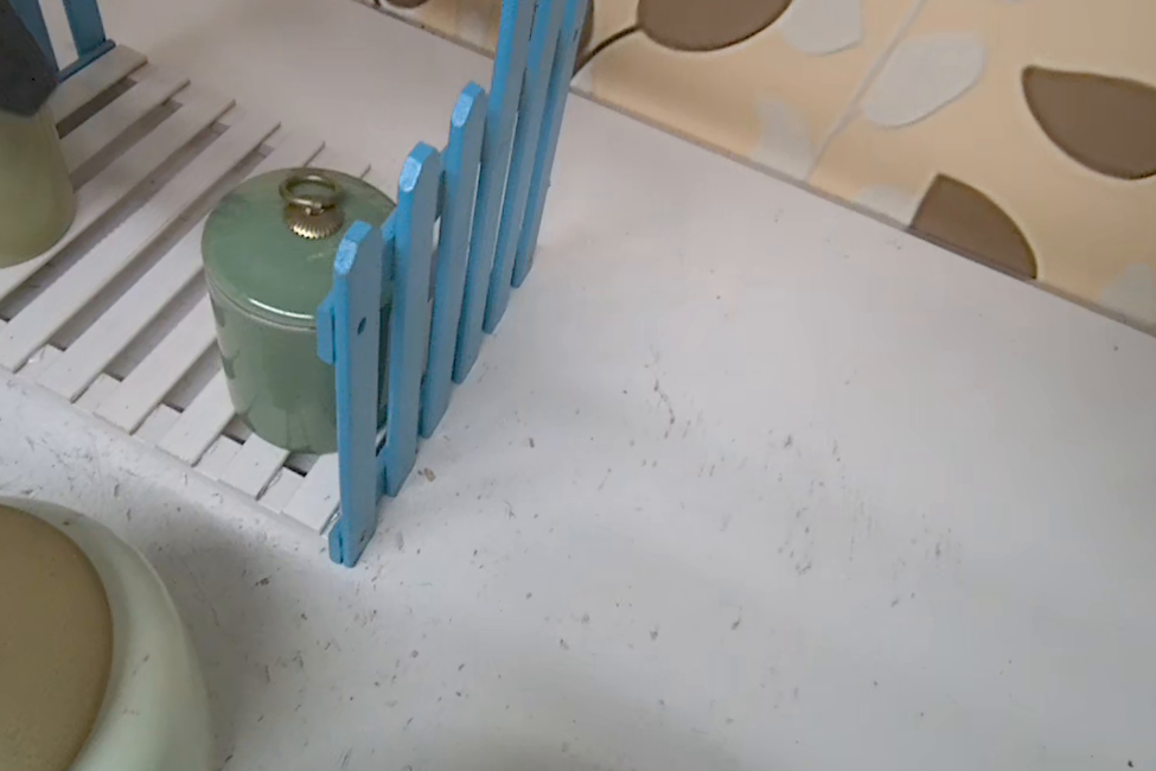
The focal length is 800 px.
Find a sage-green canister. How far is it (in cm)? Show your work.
Pixel: (279, 225)
Opposite edges: (250, 425), (309, 169)
Apparent size = √((309 − 250)² + (425 − 169)²) = 263 px
Actual size ≈ 10.3 cm
Distance = focal length × actual size ÷ apparent size = 800 × 10.3 ÷ 263 = 31.3 cm
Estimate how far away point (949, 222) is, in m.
0.569
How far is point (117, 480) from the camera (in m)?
0.353
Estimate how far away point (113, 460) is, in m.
0.359
